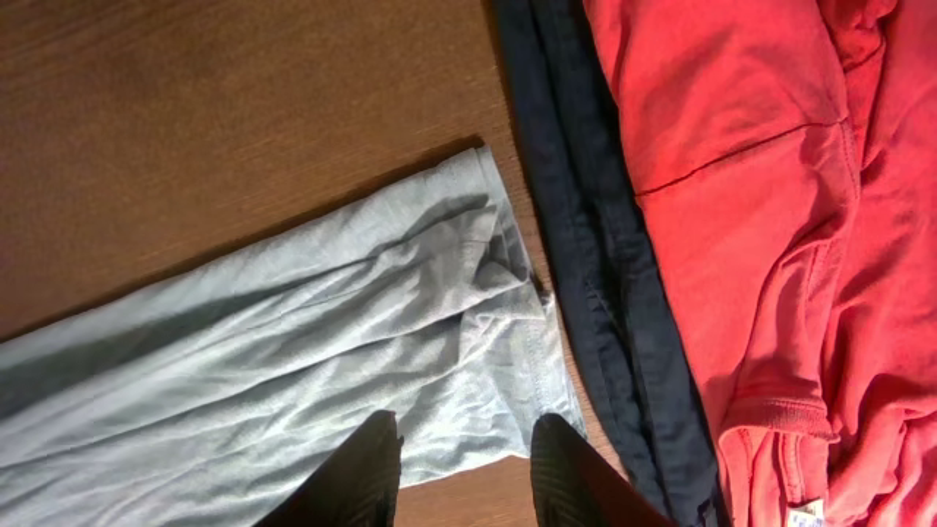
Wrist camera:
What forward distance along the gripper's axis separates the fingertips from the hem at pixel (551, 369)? Roughly 16 centimeters
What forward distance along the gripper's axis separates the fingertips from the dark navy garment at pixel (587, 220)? Roughly 17 centimeters
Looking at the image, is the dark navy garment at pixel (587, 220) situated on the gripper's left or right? Right
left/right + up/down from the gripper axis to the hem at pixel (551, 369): Right 5 centimeters, down 10 centimeters
